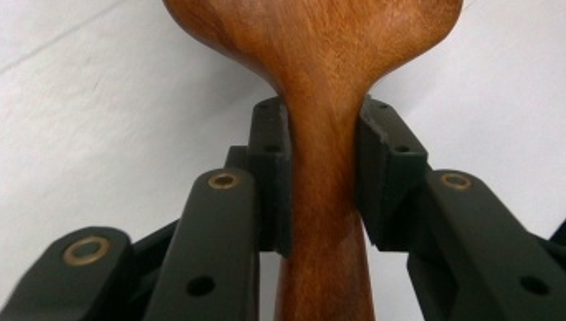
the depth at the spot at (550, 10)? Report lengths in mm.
Roughly 186 mm
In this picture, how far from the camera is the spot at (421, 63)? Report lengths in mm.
Roughly 167 mm
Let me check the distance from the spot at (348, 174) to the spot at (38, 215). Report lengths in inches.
Roughly 4.4 in
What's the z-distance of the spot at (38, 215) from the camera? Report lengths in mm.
Roughly 130 mm
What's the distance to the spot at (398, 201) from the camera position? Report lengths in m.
Roughly 0.080 m
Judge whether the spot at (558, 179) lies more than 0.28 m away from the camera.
Nope
